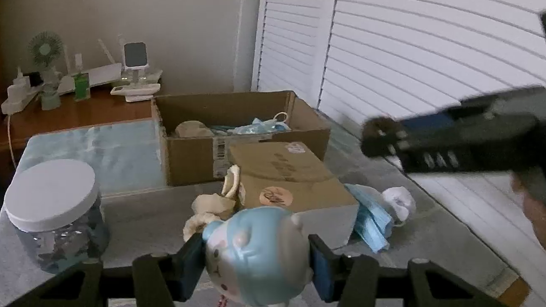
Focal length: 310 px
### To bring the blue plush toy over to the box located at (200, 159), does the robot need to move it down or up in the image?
up

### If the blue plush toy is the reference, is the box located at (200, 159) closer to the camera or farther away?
farther

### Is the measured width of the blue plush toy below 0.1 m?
yes

